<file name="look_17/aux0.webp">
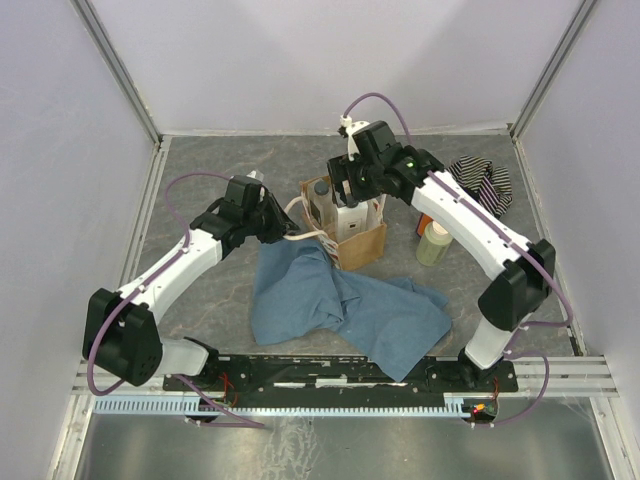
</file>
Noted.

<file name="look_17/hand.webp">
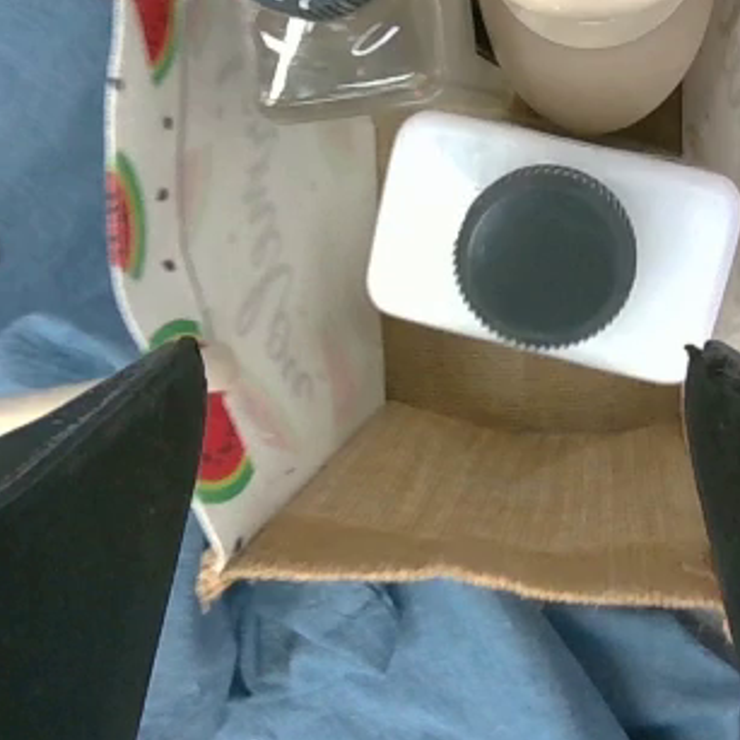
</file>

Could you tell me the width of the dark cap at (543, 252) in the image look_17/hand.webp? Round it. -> Edge to edge, the dark cap at (543, 252) in the image look_17/hand.webp spans 0.03m.
